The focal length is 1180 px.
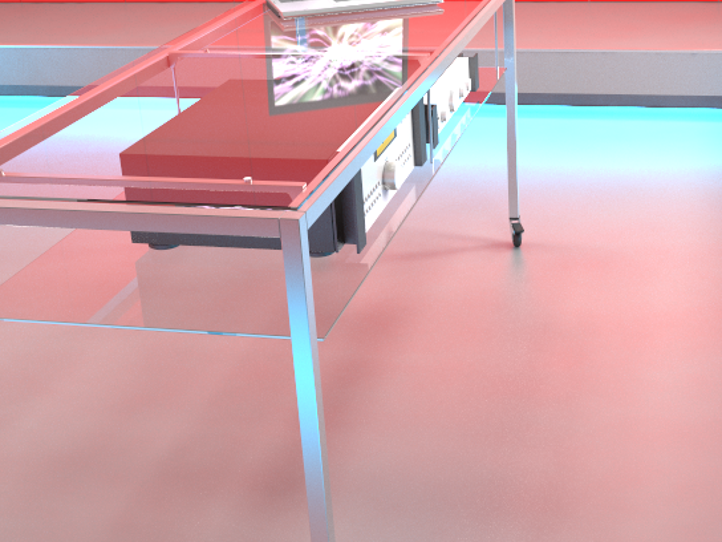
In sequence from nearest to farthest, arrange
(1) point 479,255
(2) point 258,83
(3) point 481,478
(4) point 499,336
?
(2) point 258,83 → (3) point 481,478 → (4) point 499,336 → (1) point 479,255

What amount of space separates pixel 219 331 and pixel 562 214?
5.76 ft

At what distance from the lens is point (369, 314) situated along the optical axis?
8.82ft

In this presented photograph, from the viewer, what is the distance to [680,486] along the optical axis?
1990 millimetres

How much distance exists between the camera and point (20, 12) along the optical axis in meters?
5.02

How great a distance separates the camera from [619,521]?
6.30 ft

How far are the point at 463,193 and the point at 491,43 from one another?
85 cm

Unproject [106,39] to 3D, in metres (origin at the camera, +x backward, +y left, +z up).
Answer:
(-4.42, 0.95, 0.87)

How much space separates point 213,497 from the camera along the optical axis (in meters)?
2.08

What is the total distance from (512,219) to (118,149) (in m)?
1.51

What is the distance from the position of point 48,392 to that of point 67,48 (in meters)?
2.20

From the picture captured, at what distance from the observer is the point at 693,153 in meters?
3.54

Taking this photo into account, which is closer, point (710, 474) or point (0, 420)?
point (710, 474)

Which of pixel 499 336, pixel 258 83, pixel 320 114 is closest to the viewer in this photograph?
pixel 320 114

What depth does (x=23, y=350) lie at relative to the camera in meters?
2.66

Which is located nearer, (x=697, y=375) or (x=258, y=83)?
(x=258, y=83)

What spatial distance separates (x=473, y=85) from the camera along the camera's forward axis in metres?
2.51

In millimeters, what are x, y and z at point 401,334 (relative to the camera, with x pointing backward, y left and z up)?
(-2587, -89, -136)

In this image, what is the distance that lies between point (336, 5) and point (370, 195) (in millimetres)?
705

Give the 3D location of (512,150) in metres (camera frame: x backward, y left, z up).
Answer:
(-2.89, -0.38, 0.30)

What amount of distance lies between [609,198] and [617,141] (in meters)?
0.52

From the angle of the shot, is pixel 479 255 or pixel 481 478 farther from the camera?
pixel 479 255

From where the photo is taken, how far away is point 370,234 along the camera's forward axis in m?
1.85
